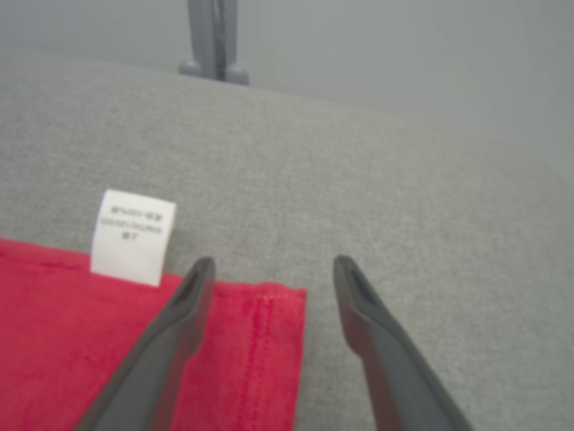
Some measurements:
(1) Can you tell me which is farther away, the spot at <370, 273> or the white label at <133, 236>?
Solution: The spot at <370, 273>
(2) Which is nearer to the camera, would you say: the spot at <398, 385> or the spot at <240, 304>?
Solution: The spot at <398, 385>
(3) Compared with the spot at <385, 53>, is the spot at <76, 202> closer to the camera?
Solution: Yes
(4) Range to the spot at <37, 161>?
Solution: 5.5 in
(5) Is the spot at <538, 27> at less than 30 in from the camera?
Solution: Yes
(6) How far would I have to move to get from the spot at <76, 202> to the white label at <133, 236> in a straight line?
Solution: 2.0 in
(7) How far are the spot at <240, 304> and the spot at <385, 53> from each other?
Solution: 18.5 in
